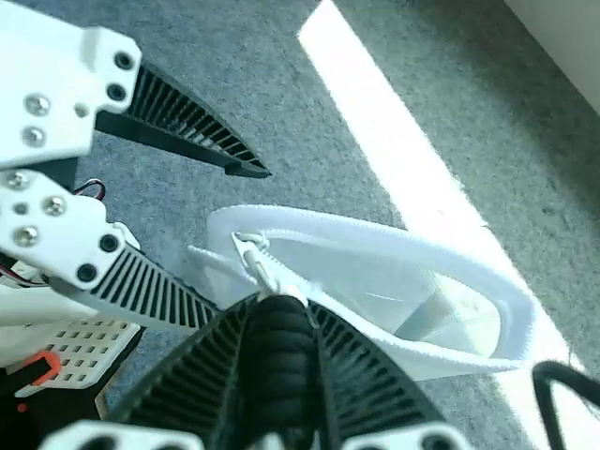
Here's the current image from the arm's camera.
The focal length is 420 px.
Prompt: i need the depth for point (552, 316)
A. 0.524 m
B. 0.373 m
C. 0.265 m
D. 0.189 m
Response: B. 0.373 m

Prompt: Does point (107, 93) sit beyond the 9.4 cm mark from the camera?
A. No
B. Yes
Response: B. Yes

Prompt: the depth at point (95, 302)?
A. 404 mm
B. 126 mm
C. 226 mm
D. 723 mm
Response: B. 126 mm

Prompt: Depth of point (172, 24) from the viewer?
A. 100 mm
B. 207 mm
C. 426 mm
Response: C. 426 mm

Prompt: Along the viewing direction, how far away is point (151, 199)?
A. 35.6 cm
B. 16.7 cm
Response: A. 35.6 cm

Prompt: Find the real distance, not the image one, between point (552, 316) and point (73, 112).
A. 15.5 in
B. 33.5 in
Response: A. 15.5 in

